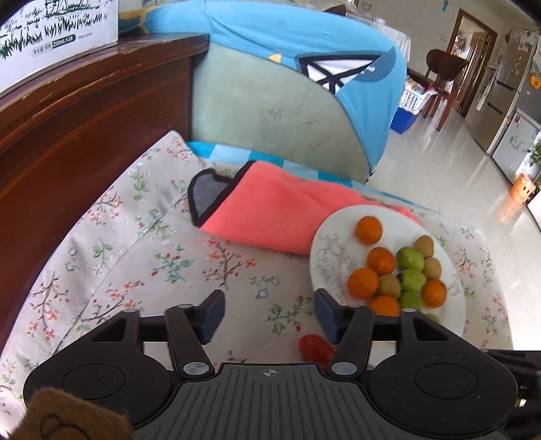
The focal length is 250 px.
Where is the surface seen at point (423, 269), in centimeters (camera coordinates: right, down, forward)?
(16.9, 3.9, 24.3)

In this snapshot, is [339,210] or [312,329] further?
[339,210]

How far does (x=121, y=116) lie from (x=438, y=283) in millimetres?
388

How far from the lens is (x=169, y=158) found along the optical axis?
0.306 meters

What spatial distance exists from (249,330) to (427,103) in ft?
9.224

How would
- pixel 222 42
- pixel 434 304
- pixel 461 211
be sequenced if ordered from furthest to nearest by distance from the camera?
pixel 461 211
pixel 222 42
pixel 434 304

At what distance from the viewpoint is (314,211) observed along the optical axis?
276 mm

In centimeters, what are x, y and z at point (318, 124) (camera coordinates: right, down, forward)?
(7.0, -16.1, 34.5)

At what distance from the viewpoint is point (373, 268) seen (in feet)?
0.769

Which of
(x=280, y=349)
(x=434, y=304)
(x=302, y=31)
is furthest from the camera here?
(x=302, y=31)

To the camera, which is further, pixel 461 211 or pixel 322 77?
pixel 461 211

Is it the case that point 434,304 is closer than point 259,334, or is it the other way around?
point 259,334

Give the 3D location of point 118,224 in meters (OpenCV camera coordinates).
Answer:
(-0.159, -0.010, 0.229)

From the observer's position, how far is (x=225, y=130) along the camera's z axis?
39.4 centimetres

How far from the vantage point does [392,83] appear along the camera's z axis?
27.2 centimetres

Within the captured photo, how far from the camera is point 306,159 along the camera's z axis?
39.3 cm

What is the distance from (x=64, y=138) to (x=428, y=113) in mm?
2857

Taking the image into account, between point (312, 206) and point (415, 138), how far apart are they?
173.4 centimetres

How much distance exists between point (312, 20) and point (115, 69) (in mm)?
250

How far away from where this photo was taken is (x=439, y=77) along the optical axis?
171.8 cm

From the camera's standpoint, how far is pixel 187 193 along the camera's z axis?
30.2 centimetres

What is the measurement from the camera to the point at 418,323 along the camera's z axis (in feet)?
0.268

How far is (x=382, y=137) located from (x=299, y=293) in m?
0.264
